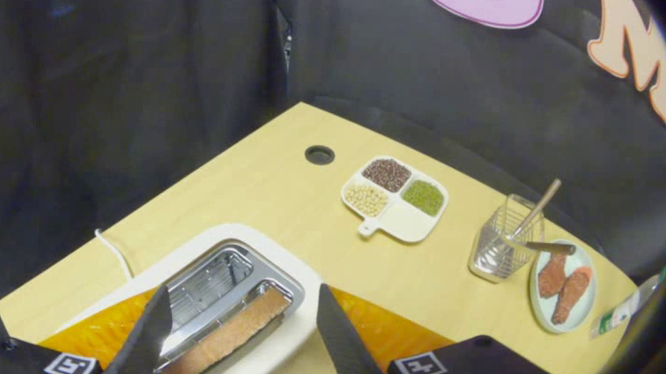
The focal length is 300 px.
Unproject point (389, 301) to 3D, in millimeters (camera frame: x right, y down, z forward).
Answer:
(82, 169, 372)

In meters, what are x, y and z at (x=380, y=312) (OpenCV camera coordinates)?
(0.023, 0.061, 0.120)

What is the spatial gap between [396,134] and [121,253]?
2.185 ft

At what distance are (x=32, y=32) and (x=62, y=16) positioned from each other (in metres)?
0.066

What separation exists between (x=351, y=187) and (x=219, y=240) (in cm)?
30.1

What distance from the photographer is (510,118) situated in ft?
1.900

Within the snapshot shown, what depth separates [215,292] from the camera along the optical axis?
205mm

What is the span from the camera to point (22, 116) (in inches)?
11.99

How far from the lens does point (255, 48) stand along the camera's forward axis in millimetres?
677

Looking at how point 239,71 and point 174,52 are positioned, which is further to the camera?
point 239,71

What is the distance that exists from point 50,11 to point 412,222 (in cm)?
73.1

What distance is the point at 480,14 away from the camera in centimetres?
47.5

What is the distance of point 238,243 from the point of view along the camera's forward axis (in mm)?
227

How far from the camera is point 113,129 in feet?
1.602

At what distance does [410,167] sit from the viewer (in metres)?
0.549

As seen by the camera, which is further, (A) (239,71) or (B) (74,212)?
(A) (239,71)

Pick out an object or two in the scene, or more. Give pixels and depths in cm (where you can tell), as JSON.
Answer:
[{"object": "wooden table", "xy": [293, 210], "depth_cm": 46.7}, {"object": "orange mat", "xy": [98, 331], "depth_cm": 7.4}, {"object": "pale plate", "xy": [547, 308]}, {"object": "clear glass", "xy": [502, 238]}, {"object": "white toaster", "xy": [261, 364], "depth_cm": 15.2}]

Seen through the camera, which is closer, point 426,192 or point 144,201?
point 426,192
